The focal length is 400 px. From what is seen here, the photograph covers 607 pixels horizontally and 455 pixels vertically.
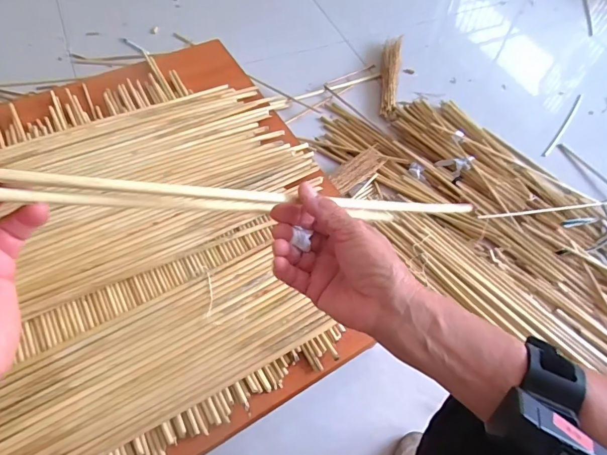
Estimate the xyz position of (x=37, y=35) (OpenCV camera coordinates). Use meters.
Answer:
(-0.747, -0.541, 1.126)

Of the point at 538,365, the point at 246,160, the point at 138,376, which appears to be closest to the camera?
the point at 538,365

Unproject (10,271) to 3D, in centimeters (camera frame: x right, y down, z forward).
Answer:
(-18.4, 2.8, 25.2)

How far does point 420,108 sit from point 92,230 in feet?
2.61

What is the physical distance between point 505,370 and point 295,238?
18.1 centimetres

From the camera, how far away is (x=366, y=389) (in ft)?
2.31

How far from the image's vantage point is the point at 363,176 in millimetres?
907

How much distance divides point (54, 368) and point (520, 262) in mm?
853

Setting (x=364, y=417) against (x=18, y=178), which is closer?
(x=18, y=178)

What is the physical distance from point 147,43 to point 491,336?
1200mm

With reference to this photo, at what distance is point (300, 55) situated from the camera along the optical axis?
1.16m

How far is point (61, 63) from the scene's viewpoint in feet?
3.58

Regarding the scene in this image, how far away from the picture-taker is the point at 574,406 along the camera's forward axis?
253mm

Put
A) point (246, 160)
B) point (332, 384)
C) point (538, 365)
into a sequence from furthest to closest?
1. point (332, 384)
2. point (246, 160)
3. point (538, 365)

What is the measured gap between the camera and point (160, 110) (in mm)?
696

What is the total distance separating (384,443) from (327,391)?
0.12 meters

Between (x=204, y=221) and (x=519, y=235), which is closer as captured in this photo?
(x=204, y=221)

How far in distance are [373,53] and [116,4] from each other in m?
0.80

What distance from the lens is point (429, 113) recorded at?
0.99 meters

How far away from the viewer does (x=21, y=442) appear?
43.8 centimetres

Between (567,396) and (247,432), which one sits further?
(247,432)

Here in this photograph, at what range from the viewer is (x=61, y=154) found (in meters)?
0.63

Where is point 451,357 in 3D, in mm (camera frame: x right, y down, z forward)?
(103, 90, 277)
